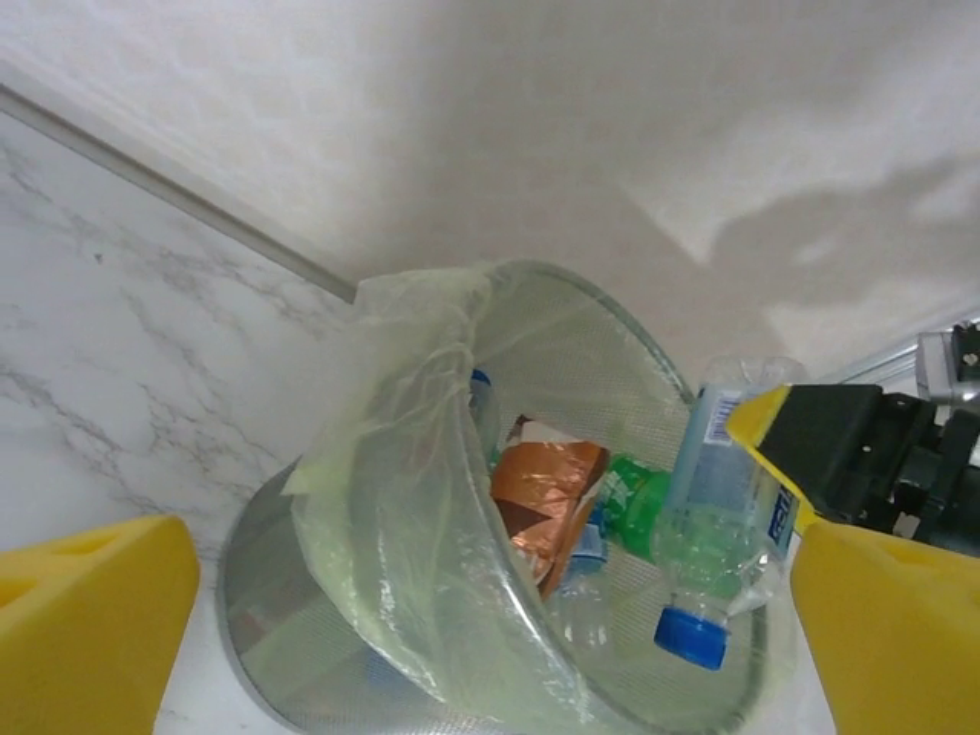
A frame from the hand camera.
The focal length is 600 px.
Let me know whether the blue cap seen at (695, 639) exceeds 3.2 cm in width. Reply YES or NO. NO
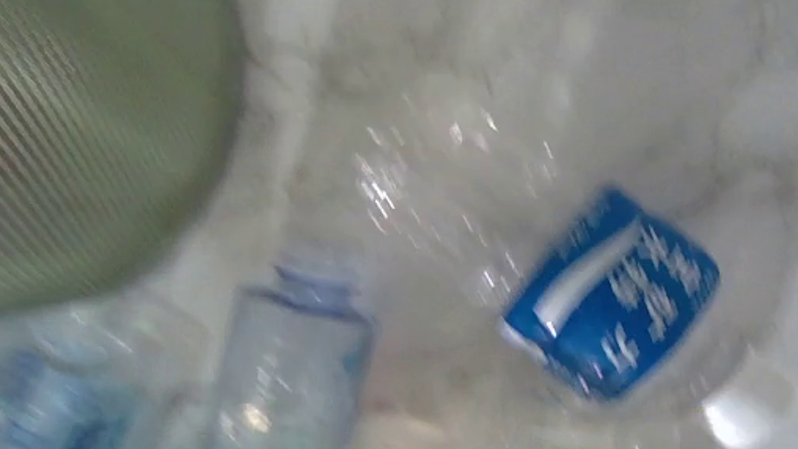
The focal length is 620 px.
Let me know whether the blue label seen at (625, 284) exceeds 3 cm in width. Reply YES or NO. YES
